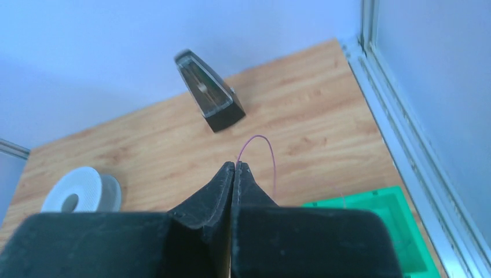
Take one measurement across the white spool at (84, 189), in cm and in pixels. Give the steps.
Physical size ~ 18.3 cm
Opposite edges: (51, 189), (120, 189)
Apparent size = 120 - 51 = 69 px
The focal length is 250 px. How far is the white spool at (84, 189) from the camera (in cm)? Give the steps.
Distance = focal length * physical size / apparent size = 250 * 18.3 / 69 = 66.3 cm
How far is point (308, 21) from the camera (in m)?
0.59
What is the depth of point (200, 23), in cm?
56.5
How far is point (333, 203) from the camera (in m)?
0.39
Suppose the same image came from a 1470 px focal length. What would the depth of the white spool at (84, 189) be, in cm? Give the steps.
Distance = focal length * physical size / apparent size = 1470 * 18.3 / 69 = 389.9 cm
